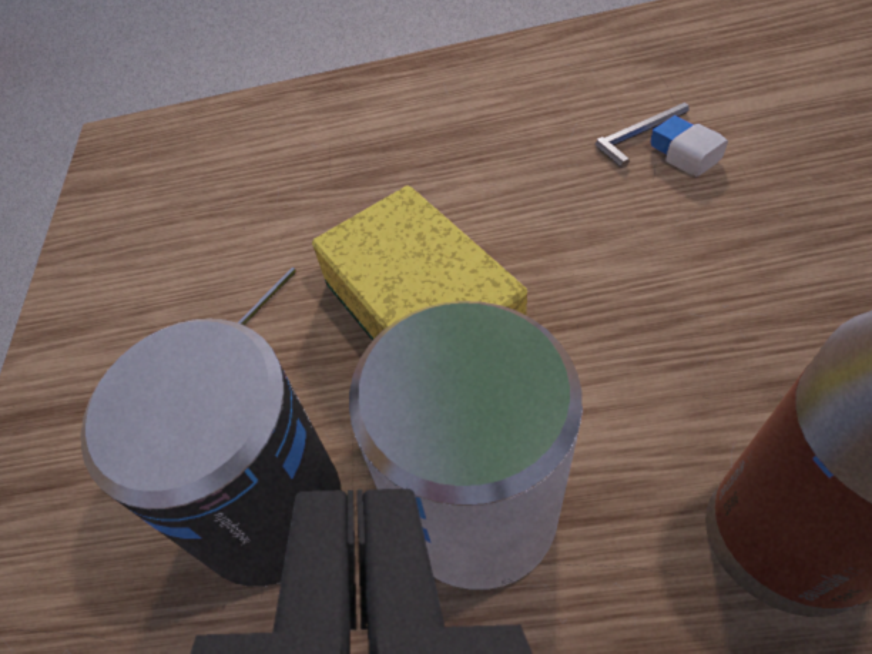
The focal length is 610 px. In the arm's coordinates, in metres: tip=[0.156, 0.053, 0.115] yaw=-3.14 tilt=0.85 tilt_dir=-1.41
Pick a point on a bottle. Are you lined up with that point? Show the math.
Bottle: pixel (851, 468)
Going straight down, the gripper lands at: (415, 631)
Offset right in the image ≈ 0.127 m
Offset up in the image ≈ 0.013 m
Image right, in the arm's axes = (cos(yaw), sin(yaw)) = (cos(-3.14), sin(-3.14)) = (-1.000, -0.002)
Image up, in the arm's axes = (-sin(yaw), cos(yaw)) = (0.002, -1.000)
Move = offset right × image right + offset up × image up = 0.127 × (-1.000, -0.002) + 0.013 × (0.002, -1.000) = (-0.127, -0.013) m
New position = tip + move = (0.156, 0.053) + (-0.127, -0.013) = (0.029, 0.040) m
Distance to move = √((-0.127)² + (-0.013)²) = 0.128 m
Lined up (within 0.02 m)? 0.128 ≥ 0.02, so no
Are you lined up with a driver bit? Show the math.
Driver bit: pixel (268, 295)
Going straight down, the gripper lands at: (415, 631)
Offset right in the image ≈ -0.075 m
Offset up in the image ≈ 0.188 m
Image right, in the arm's axes = (cos(yaw), sin(yaw)) = (cos(-3.14), sin(-3.14)) = (-1.000, -0.002)
Image up, in the arm's axes = (-sin(yaw), cos(yaw)) = (0.002, -1.000)
Move = offset right × image right + offset up × image up = -0.075 × (-1.000, -0.002) + 0.188 × (0.002, -1.000) = (0.075, -0.188) m
New position = tip + move = (0.156, 0.053) + (0.075, -0.188) = (0.231, -0.135) m
Distance to move = √(0.075² + (-0.188)²) = 0.202 m
Lined up (within 0.02 m)? 0.202 ≥ 0.02, so no
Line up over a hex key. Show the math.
Hex key: pixel (634, 131)
Going straight down, the gripper lands at: (415, 631)
Offset right in the image ≈ 0.167 m
Offset up in the image ≈ 0.284 m
Image right, in the arm's axes = (cos(yaw), sin(yaw)) = (cos(-3.14), sin(-3.14)) = (-1.000, -0.002)
Image up, in the arm's axes = (-sin(yaw), cos(yaw)) = (0.002, -1.000)
Move = offset right × image right + offset up × image up = 0.167 × (-1.000, -0.002) + 0.284 × (0.002, -1.000) = (-0.166, -0.284) m
New position = tip + move = (0.156, 0.053) + (-0.166, -0.284) = (-0.010, -0.231) m
Distance to move = √((-0.166)² + (-0.284)²) = 0.329 m
Lined up before the move (within 0.02 m)? 0.329 ≥ 0.02, so no
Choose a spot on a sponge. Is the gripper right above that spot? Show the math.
Sponge: pixel (408, 264)
Going straight down, the gripper lands at: (415, 631)
Offset right in the image ≈ 0.014 m
Offset up in the image ≈ 0.166 m
Image right, in the arm's axes = (cos(yaw), sin(yaw)) = (cos(-3.14), sin(-3.14)) = (-1.000, -0.002)
Image up, in the arm's axes = (-sin(yaw), cos(yaw)) = (0.002, -1.000)
Move = offset right × image right + offset up × image up = 0.014 × (-1.000, -0.002) + 0.166 × (0.002, -1.000) = (-0.014, -0.166) m
New position = tip + move = (0.156, 0.053) + (-0.014, -0.166) = (0.142, -0.113) m
Distance to move = √((-0.014)² + (-0.166)²) = 0.167 m
Lined up (within 0.02 m)? 0.167 ≥ 0.02, so no
